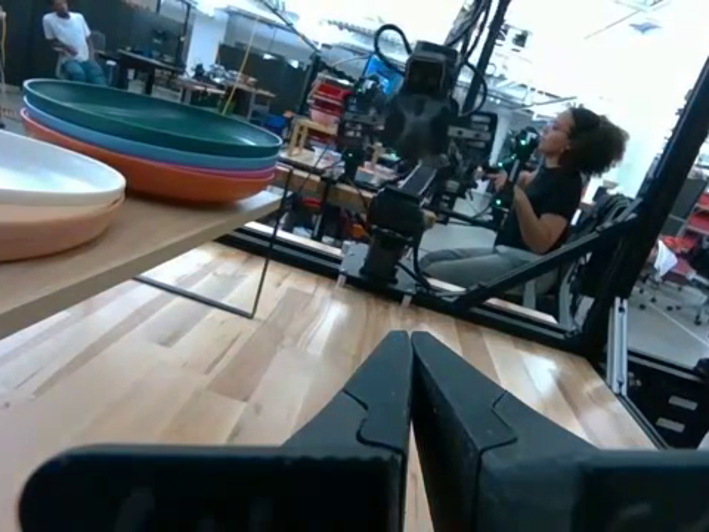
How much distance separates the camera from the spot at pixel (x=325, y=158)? around 223.2cm
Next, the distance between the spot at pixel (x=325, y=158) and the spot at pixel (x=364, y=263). around 154.2cm
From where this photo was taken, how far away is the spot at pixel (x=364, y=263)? around 77.9cm
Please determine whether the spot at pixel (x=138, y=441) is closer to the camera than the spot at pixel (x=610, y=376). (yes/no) yes
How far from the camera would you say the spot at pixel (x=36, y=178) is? around 31.0cm
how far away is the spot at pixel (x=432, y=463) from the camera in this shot around 8.1cm
